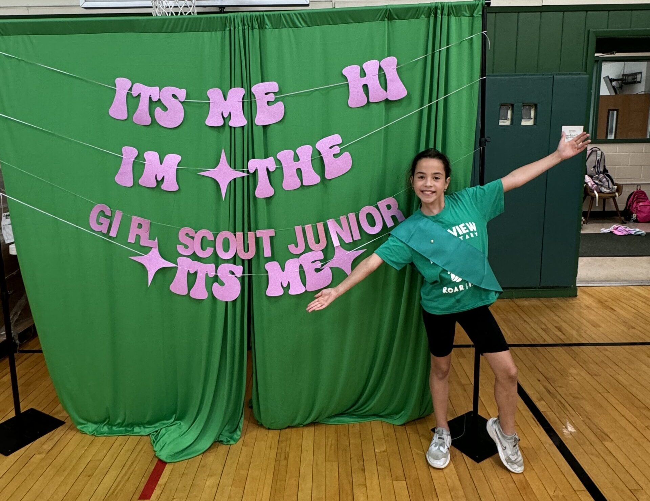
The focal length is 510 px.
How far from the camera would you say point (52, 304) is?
8.16 feet

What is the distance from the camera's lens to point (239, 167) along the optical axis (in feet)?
7.60

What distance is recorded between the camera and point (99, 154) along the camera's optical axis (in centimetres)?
233

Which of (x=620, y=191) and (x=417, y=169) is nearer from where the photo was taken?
(x=417, y=169)

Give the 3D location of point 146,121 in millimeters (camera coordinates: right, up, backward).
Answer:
(-794, 576, -2268)

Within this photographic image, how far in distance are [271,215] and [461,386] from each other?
1577 mm

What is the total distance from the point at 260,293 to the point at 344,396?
0.69m

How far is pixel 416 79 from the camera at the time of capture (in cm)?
228

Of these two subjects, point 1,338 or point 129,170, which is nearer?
point 129,170

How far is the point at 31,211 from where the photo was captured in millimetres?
2396

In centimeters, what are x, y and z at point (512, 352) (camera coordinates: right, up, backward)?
(128, -69, -347)

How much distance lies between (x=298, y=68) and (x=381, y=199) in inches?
27.4

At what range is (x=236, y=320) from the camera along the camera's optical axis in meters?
2.46

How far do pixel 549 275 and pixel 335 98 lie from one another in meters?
3.05

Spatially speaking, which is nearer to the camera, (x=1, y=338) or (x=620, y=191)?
(x=1, y=338)

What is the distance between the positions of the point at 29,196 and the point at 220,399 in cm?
132

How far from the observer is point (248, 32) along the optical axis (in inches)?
87.0

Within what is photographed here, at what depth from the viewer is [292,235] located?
2.39 metres

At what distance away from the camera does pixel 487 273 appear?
215 centimetres

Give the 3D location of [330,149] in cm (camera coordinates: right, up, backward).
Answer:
(2, 46, -230)

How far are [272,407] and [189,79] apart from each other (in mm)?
1605

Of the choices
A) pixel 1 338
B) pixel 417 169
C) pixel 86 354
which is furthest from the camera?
pixel 1 338

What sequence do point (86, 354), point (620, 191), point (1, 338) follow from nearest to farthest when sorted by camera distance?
point (86, 354)
point (1, 338)
point (620, 191)
